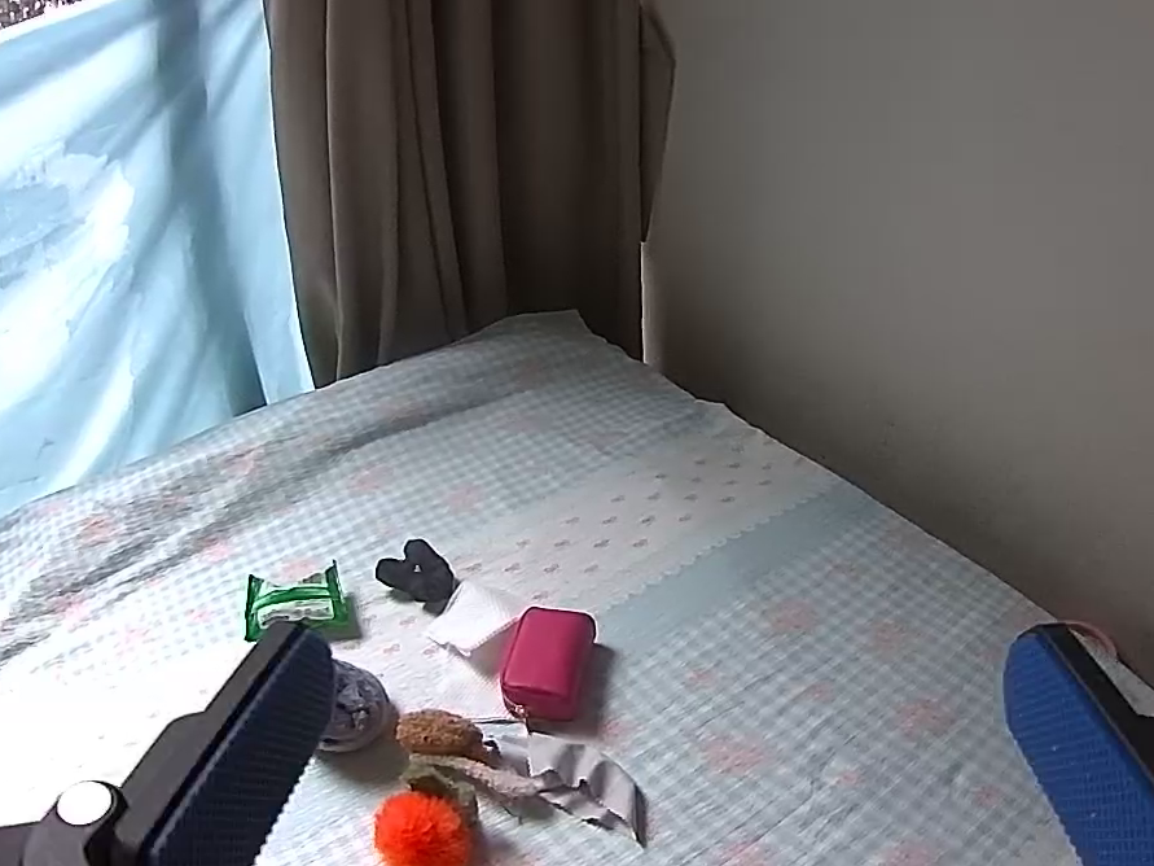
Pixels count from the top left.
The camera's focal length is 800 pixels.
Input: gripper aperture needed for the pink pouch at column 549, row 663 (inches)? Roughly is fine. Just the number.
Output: 3
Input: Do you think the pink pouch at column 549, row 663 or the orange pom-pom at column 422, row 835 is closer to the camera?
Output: orange pom-pom
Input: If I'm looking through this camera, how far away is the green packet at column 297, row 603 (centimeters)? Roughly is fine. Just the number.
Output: 67
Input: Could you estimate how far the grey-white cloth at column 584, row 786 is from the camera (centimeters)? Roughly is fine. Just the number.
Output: 57
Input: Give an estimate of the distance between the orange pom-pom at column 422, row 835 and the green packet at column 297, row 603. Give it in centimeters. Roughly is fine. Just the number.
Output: 29
